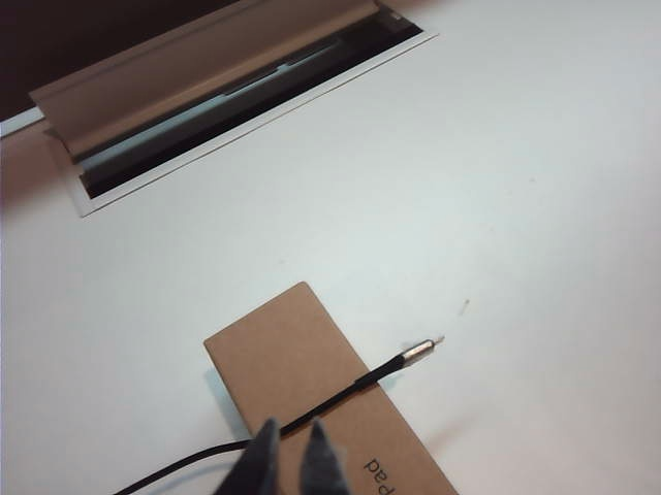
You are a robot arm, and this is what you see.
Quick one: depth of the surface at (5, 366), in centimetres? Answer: 33.2 centimetres.
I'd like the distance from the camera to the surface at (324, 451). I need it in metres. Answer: 0.085 metres.
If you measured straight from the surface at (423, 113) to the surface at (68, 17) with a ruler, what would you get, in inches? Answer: 13.3 inches.
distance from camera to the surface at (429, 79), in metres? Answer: 0.473 metres.
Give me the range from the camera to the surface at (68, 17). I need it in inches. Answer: 16.8 inches.
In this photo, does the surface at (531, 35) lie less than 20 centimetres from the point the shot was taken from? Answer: No.
